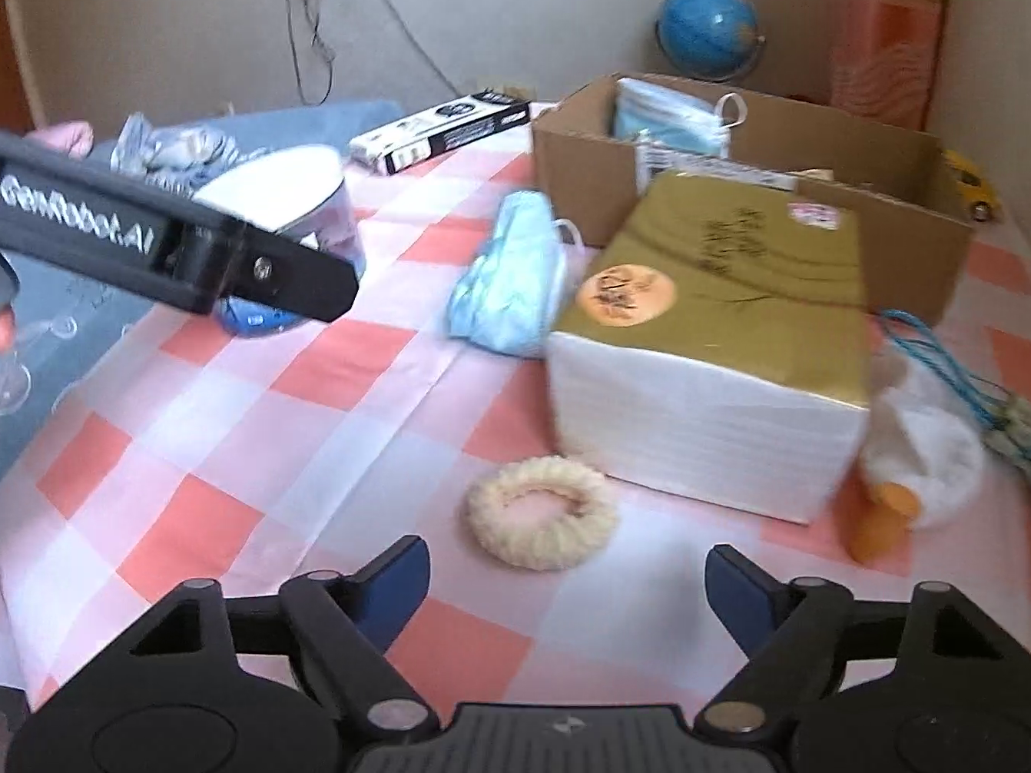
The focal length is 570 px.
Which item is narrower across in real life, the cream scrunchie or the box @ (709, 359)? The cream scrunchie.
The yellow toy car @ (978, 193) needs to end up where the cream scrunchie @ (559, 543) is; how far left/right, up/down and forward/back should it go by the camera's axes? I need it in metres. Left by 0.318 m; down by 0.213 m; back by 0.159 m.
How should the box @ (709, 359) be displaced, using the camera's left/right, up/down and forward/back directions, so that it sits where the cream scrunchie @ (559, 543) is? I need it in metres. Left by 0.041 m; down by 0.055 m; forward by 0.023 m.
